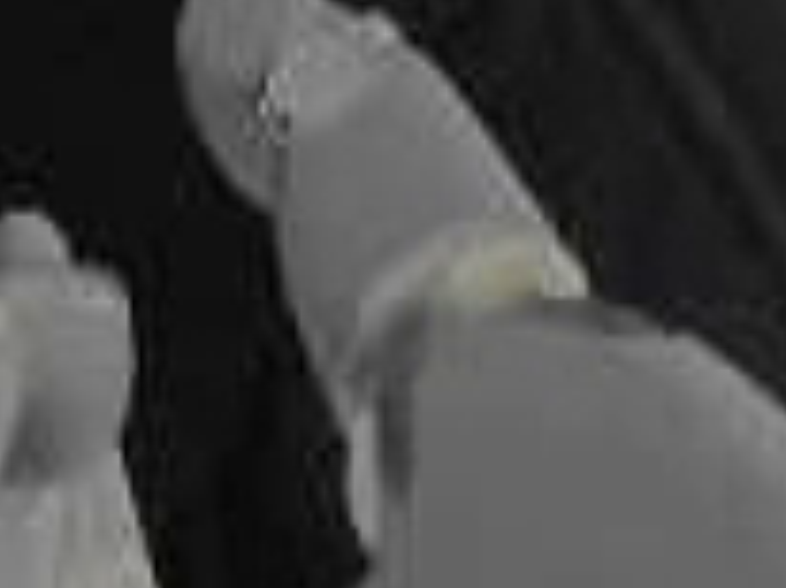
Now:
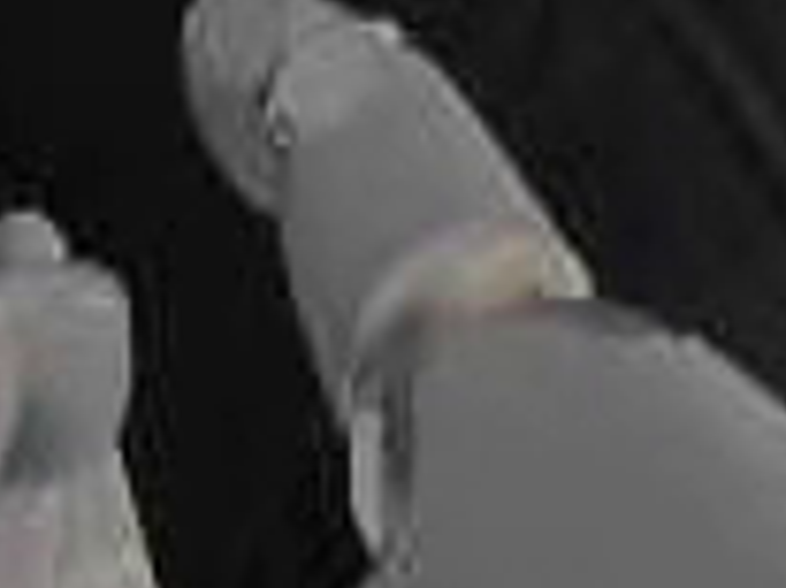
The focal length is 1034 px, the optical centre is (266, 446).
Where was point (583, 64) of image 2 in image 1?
[522, 41]
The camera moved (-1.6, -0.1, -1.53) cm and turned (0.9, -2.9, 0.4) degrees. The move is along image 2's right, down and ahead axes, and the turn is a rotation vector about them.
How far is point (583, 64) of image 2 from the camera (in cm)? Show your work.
Match in image 1: (522, 41)
Lens distortion: too large to triangulate
Depth ≈ 85.1 cm
